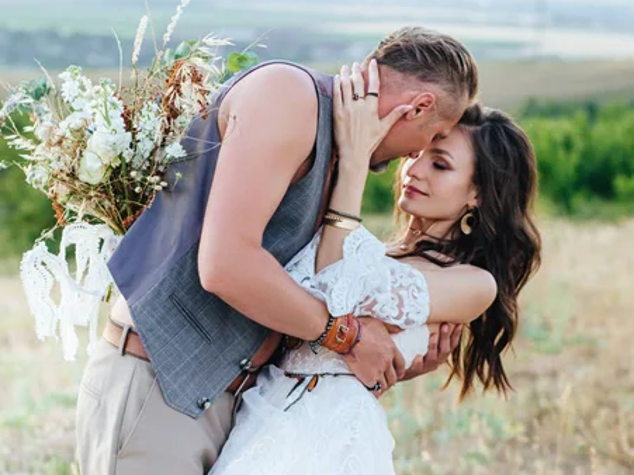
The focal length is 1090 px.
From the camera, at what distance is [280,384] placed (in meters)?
3.80

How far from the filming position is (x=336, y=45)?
174ft

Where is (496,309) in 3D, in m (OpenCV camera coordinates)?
(0.74, 0.30, 4.48)

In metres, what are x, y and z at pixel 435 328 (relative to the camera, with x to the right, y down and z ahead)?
(0.43, 0.33, 3.96)

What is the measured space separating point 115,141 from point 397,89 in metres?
0.92

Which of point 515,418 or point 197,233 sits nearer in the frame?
point 197,233

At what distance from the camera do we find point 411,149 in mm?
3748

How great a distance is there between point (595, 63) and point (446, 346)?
46.5m

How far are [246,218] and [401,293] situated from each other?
2.65ft

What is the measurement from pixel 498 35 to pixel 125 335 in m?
72.7

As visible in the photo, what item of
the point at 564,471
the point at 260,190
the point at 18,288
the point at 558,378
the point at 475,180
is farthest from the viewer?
the point at 18,288

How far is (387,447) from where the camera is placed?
3775 mm

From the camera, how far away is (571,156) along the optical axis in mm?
24834

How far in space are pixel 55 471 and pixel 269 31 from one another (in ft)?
12.3

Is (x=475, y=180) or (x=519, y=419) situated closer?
(x=475, y=180)

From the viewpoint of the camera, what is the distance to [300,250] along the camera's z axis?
3681 mm

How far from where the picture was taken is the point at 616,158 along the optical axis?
82.5 ft

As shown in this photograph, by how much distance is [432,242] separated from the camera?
4428 millimetres

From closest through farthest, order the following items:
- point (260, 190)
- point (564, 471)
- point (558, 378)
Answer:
point (260, 190) < point (564, 471) < point (558, 378)

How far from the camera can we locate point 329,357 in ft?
12.3

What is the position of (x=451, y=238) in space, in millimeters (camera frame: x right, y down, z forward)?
(557, 3, 4503)

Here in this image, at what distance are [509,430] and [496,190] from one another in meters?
3.29
